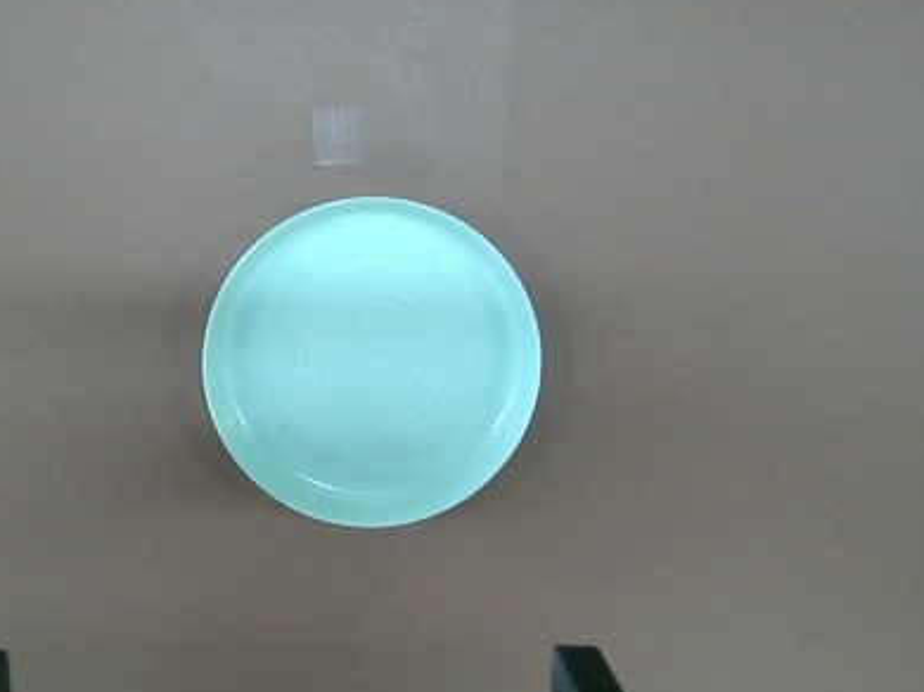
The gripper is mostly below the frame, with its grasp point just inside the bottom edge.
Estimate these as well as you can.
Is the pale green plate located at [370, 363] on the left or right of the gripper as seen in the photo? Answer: right
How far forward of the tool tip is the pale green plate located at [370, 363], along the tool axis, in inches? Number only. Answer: 14.0
